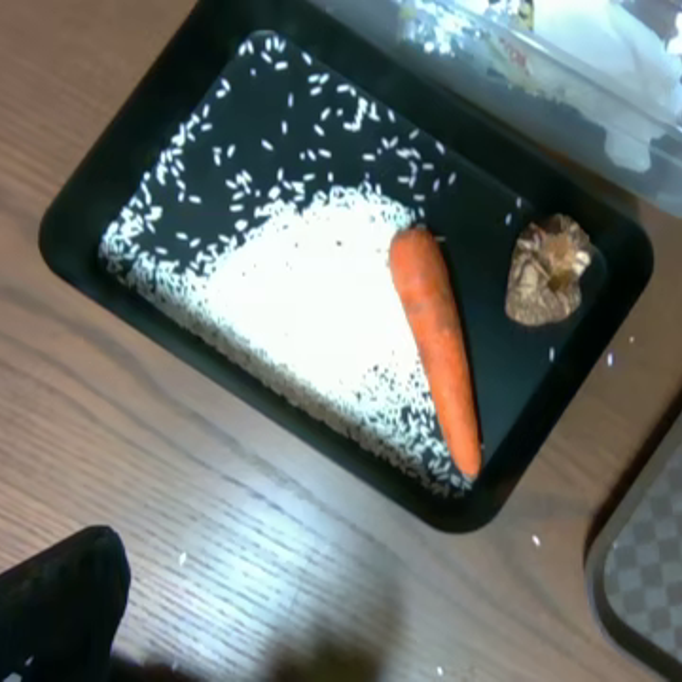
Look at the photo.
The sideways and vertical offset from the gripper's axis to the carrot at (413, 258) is 4 mm left and 31 mm down.
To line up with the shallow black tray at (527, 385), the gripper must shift right.
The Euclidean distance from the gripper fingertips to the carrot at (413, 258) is 243 mm.
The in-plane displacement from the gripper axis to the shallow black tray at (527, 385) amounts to 60 mm right and 102 mm down.
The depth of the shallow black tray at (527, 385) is 346 mm.
